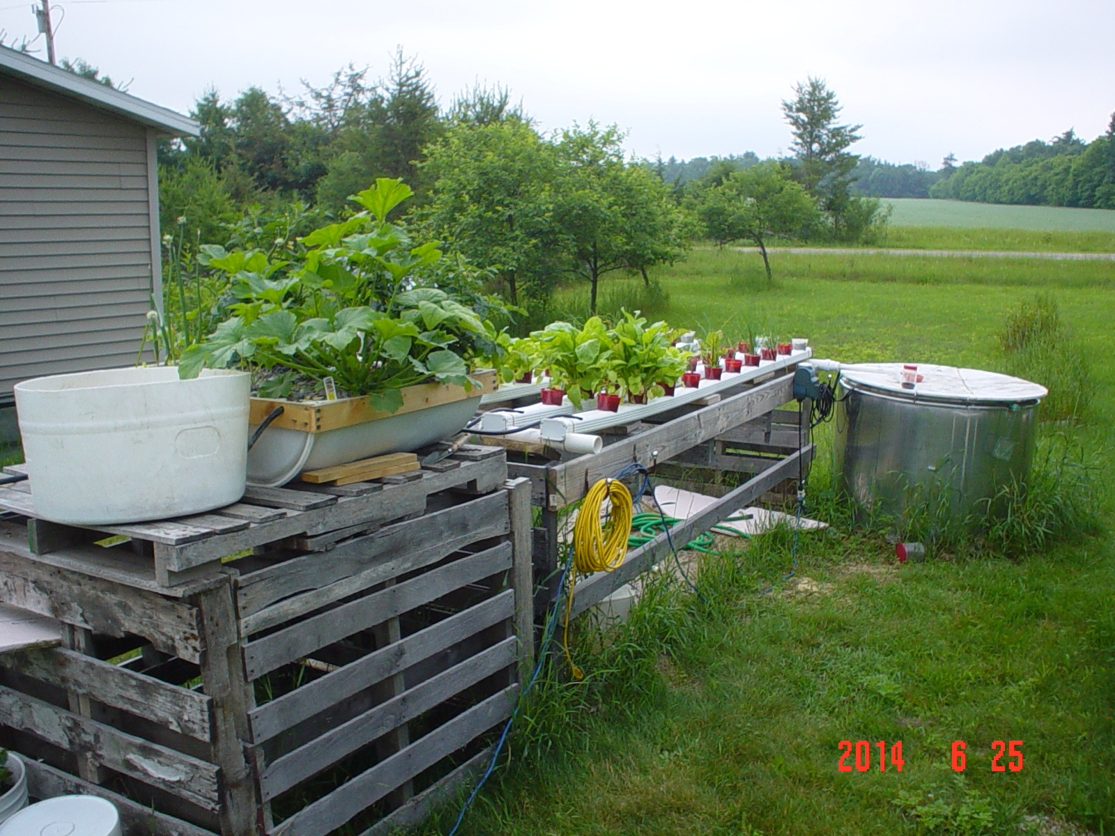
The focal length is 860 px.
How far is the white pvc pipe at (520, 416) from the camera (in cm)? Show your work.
Opposite edges: (466, 426), (575, 410)
True span ≈ 42.4 cm
Apparent span = √((575 - 466)² + (426 - 410)²) = 110 px
Depth = focal length × true span / apparent span = 860 × 42.4 / 110 = 331.5 cm
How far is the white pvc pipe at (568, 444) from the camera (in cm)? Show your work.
Opposite edges: (493, 439), (602, 440)
True span ≈ 40.0 cm
Apparent span = √((602 - 493)² + (440 - 439)²) = 109 px
Depth = focal length × true span / apparent span = 860 × 40.0 / 109 = 315.6 cm
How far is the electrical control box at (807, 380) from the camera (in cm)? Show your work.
Opposite edges: (804, 364), (804, 399)
True span ≈ 21.6 cm
Apparent span = 399 - 364 = 35 px
Depth = focal length × true span / apparent span = 860 × 21.6 / 35 = 530.7 cm
